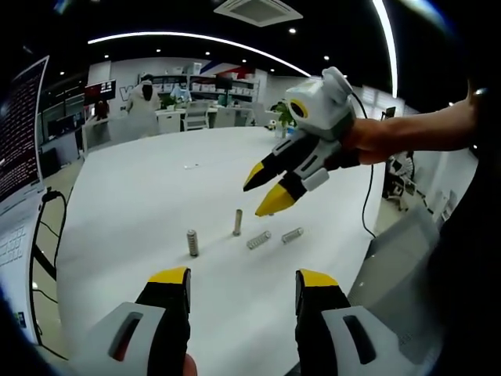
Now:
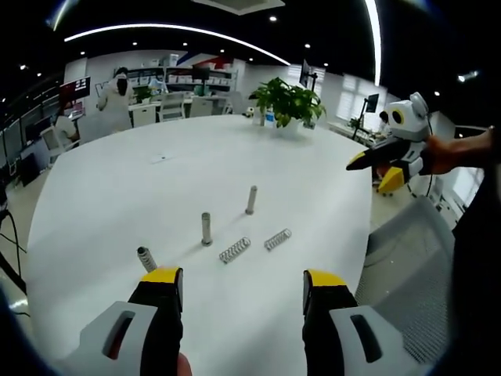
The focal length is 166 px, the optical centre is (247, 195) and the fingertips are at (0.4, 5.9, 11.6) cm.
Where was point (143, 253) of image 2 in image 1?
[192, 234]
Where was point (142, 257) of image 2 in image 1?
[191, 237]
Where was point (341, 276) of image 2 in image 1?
[334, 277]
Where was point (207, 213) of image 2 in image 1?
[239, 210]
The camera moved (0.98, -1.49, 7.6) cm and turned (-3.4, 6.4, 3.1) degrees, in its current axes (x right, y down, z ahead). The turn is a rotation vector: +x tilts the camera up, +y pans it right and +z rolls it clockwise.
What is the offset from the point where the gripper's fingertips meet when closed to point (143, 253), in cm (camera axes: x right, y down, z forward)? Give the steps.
In image 1: (192, 234)
Lens distortion: too large to triangulate
Depth by eye ~ 14.9 cm
Right of the camera ~ -11.4 cm
Down from the camera ~ 6.4 cm
Offset = (right, down, depth) - fingertips = (-11.4, 6.4, 14.9) - (0.4, 5.9, 11.6) = (-11.8, 0.5, 3.3) cm
Between the fingers? no
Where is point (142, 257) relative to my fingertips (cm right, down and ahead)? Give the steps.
In image 1: (191, 237)
Lens distortion: too large to triangulate
Depth by eye ~ 15.0 cm
Right of the camera ~ -11.7 cm
Down from the camera ~ 6.9 cm
Offset = (right, down, depth) - fingertips = (-11.7, 6.9, 15.0) - (0.4, 5.9, 11.6) = (-12.1, 1.0, 3.4) cm
Between the fingers? no
